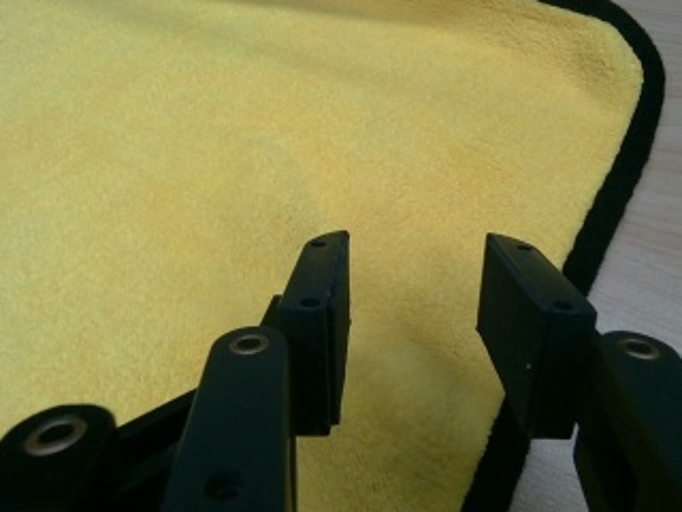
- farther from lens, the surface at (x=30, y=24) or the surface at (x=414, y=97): The surface at (x=30, y=24).
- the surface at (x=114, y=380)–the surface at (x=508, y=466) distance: 9.9 centimetres.
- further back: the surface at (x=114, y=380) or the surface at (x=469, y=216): The surface at (x=469, y=216).
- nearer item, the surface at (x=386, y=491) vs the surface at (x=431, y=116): The surface at (x=386, y=491).
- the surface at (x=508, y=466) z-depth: 10.4 centimetres.
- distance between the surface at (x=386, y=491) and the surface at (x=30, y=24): 24.6 centimetres.
